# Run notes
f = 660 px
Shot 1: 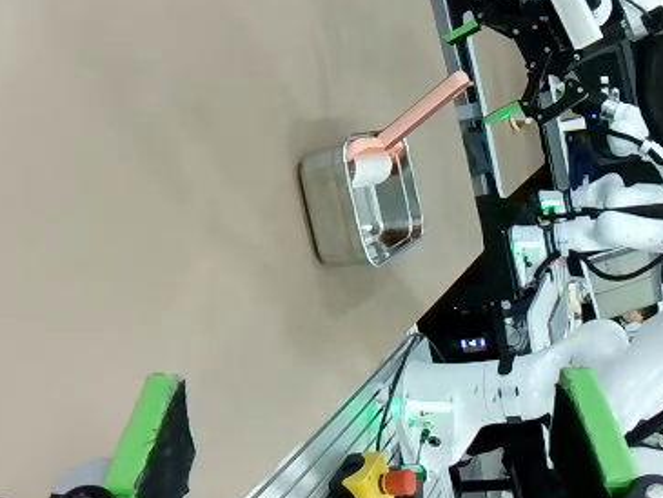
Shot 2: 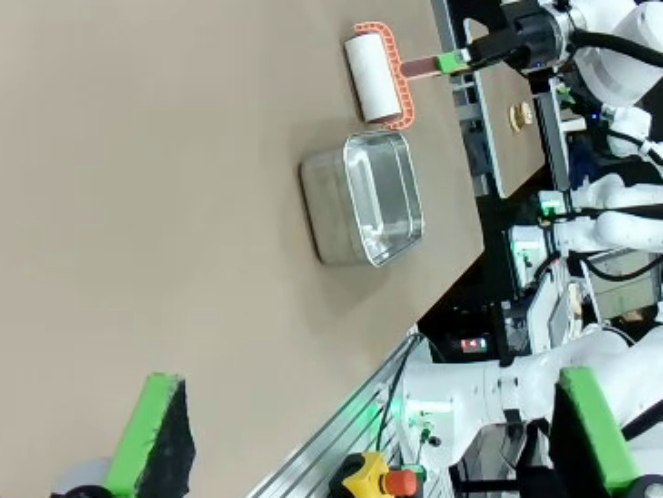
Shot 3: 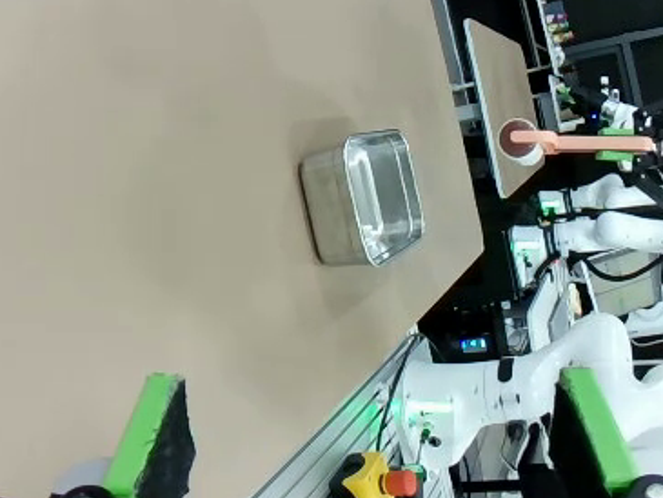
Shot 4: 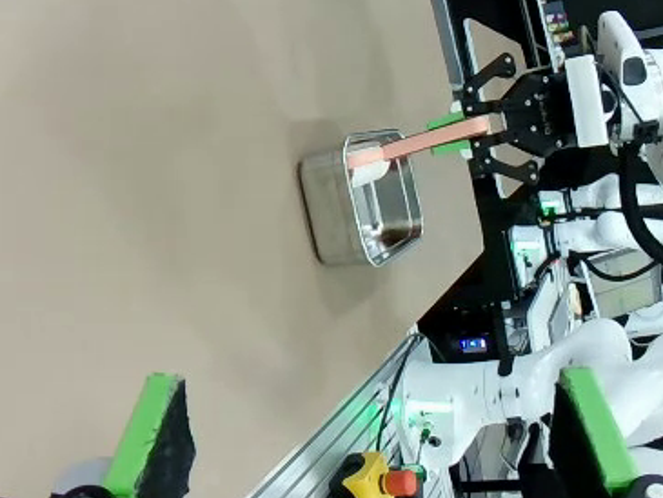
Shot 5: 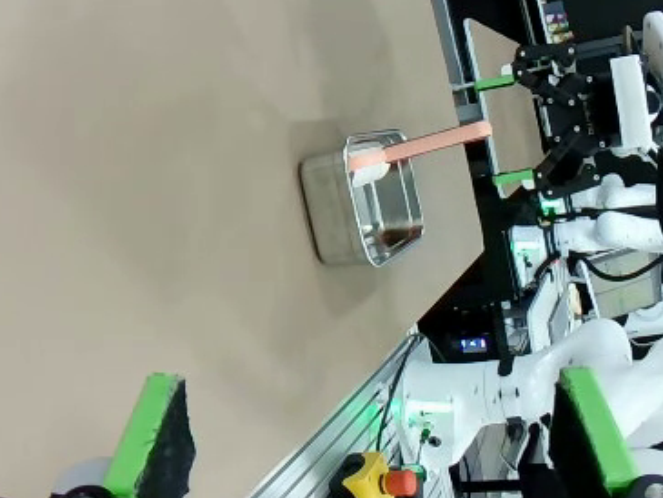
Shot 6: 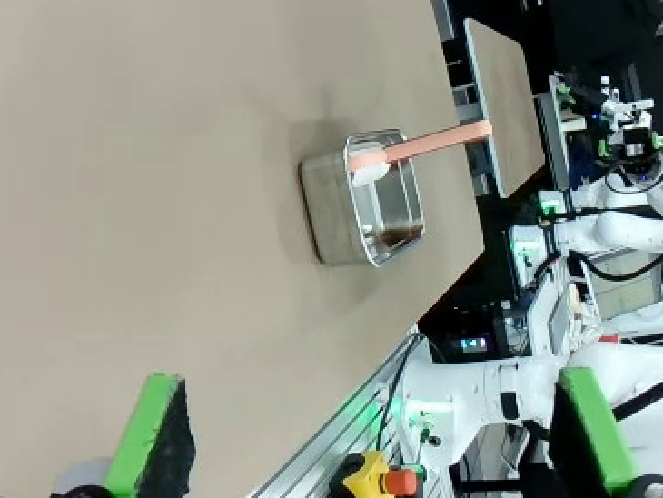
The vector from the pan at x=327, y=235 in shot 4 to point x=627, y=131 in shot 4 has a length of 0.297 m.
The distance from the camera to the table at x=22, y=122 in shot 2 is 0.339 m.
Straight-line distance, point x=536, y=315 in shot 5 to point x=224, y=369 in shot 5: 1.892 m.
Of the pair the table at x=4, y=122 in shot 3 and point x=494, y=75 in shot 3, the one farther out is point x=494, y=75 in shot 3.
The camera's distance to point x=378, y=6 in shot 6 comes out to 0.897 m.
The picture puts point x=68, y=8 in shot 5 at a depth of 0.375 m.
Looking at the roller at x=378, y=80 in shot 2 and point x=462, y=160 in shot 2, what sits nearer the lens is the roller at x=378, y=80 in shot 2.
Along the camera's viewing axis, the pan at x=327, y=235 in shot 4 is 0.612 m out.
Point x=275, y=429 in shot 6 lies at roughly 0.521 m from the camera.
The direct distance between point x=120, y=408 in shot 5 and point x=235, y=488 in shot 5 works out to 0.127 m.
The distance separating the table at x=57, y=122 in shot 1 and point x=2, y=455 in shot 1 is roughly 0.190 m.
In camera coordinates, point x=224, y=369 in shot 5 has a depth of 0.474 m.
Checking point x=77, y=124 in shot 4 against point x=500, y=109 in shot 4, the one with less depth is point x=77, y=124 in shot 4.
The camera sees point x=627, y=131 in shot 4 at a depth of 0.563 m.
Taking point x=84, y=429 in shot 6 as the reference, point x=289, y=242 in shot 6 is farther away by 0.236 m.
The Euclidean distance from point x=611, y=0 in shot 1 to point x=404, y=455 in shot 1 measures 0.808 m.
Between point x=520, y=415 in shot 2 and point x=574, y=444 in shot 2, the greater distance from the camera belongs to point x=520, y=415 in shot 2.
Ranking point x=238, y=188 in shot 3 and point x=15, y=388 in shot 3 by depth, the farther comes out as point x=238, y=188 in shot 3.
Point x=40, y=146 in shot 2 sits 0.348 m from the camera.
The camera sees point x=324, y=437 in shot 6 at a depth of 0.884 m.
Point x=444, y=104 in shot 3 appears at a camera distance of 1.135 m.
